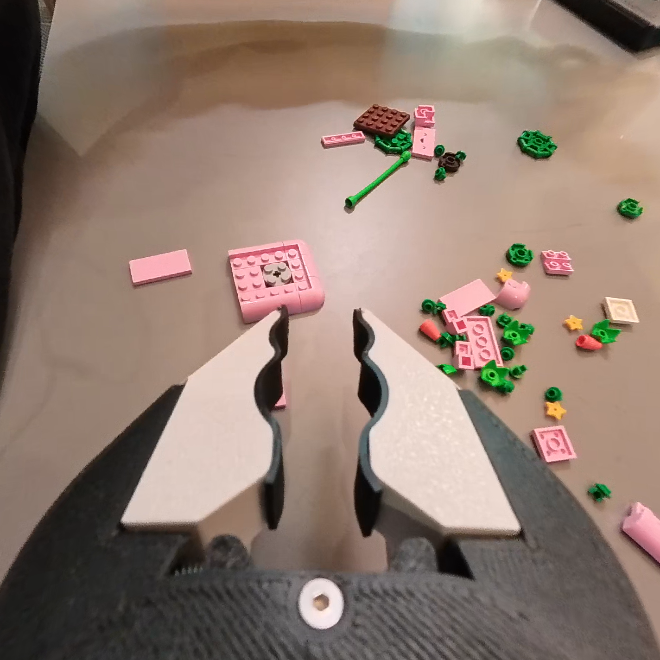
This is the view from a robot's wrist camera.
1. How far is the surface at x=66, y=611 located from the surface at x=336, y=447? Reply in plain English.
Close to 5 inches.
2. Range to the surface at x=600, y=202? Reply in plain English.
11 inches or so.
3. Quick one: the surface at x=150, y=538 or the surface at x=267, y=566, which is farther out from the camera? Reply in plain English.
That would be the surface at x=267, y=566.
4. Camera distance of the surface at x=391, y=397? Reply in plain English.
About 4 inches from the camera.
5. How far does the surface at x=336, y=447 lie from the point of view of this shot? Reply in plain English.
About 7 inches.
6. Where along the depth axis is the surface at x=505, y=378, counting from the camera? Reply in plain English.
Roughly 8 inches.
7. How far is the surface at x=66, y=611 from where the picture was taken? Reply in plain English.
The surface at x=66, y=611 sits about 2 inches away.
